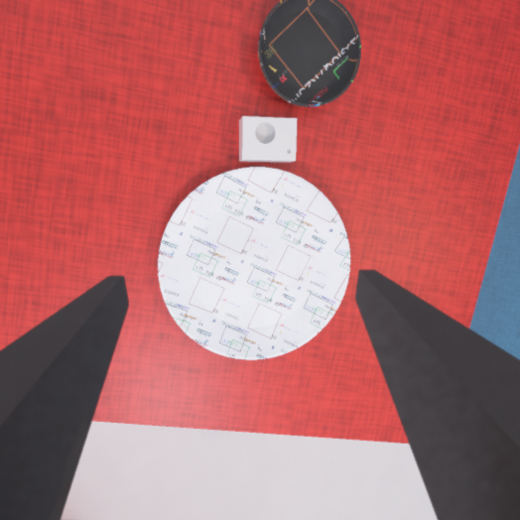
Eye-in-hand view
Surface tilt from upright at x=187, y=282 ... 70 deg
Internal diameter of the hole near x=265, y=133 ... 2 centimetres
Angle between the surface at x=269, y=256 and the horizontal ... 0 deg
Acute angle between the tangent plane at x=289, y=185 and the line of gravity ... 65 deg
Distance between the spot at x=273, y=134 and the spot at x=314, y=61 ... 10 centimetres
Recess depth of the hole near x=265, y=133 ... 1 centimetre
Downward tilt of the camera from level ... 75 deg
